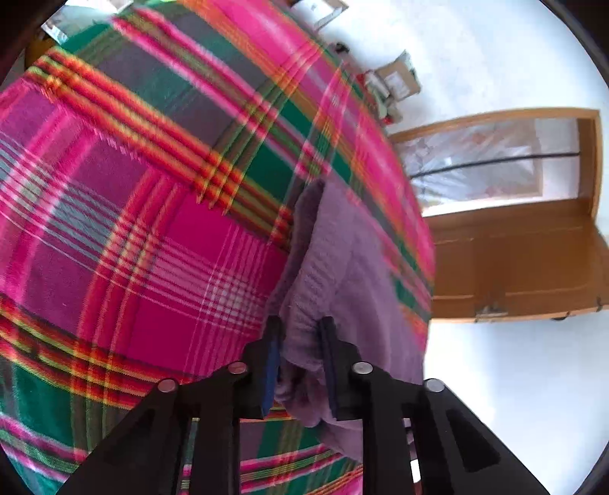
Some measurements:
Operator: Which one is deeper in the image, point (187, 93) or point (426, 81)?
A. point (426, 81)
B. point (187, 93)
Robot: A
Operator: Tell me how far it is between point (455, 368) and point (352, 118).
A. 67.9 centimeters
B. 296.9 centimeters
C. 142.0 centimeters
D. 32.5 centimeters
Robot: C
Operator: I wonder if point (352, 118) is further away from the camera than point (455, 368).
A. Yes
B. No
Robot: B
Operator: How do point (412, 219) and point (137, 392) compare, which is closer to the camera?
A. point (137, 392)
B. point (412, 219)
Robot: A
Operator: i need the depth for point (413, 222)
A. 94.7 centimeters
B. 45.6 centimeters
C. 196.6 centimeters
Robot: B
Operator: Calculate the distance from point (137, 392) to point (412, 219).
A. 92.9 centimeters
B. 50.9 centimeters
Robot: B
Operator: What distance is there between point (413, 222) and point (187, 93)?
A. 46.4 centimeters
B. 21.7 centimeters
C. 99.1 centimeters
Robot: A
